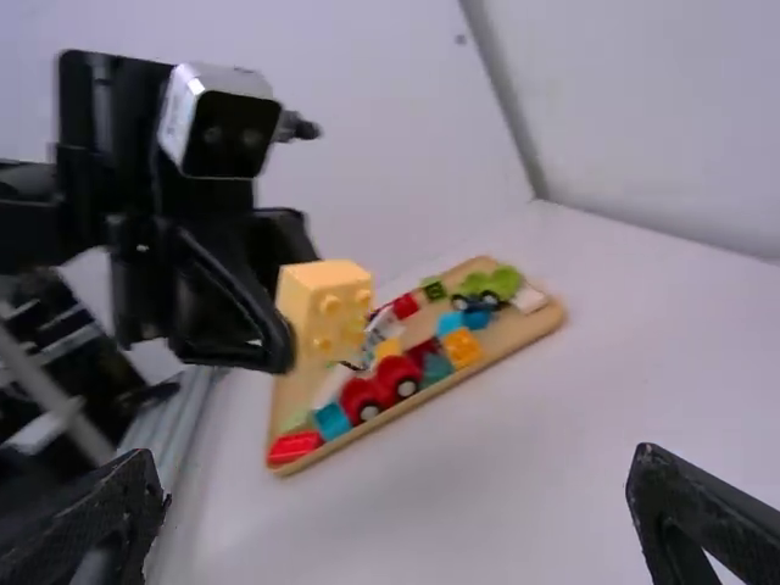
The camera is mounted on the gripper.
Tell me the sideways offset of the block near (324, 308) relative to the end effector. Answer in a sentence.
In the left-right direction, the block near (324, 308) is displaced from the claw by 1.0 in to the left.
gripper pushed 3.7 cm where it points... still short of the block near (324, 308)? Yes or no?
Yes
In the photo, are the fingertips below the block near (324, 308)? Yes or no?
Yes.
